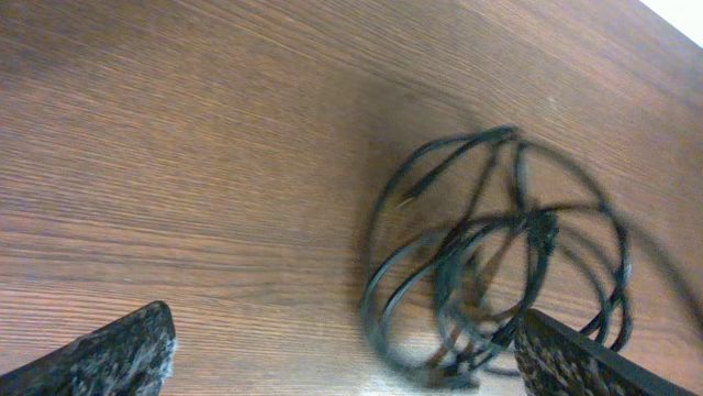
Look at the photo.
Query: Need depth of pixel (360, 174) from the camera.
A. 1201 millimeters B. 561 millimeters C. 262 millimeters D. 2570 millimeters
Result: C
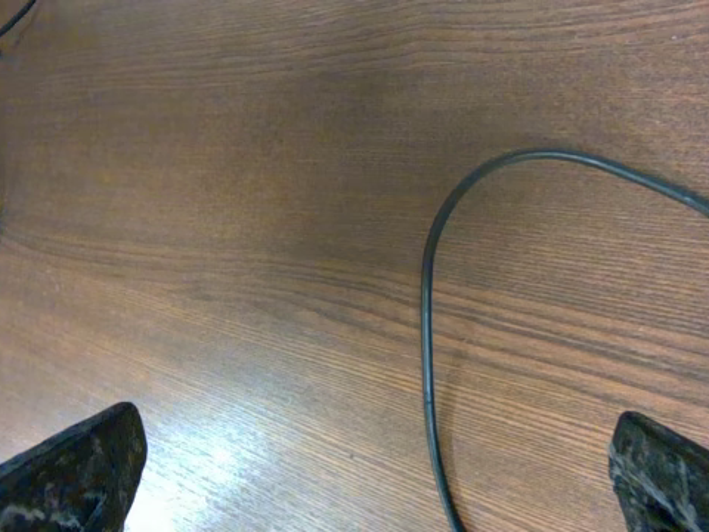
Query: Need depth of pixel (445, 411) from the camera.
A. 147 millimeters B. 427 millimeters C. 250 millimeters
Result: C
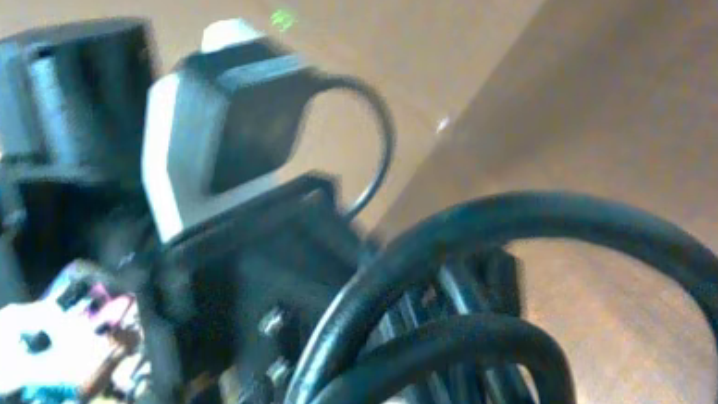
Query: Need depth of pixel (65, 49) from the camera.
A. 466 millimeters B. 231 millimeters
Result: B
